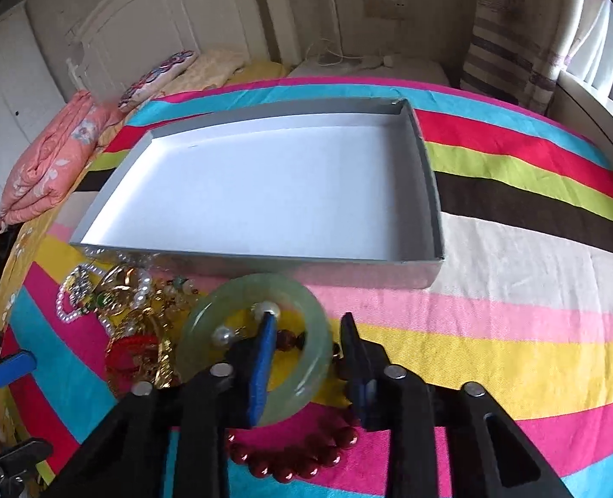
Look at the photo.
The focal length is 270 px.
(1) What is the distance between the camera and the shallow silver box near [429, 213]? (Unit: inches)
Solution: roughly 5.3 in
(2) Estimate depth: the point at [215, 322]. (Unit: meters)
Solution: roughly 0.123 m
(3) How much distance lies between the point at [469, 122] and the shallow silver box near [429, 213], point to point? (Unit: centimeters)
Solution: roughly 17.6 cm
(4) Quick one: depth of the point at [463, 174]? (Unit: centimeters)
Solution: roughly 17.6 cm
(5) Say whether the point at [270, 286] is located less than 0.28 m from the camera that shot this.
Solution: yes
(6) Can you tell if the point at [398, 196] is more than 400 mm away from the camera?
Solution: no
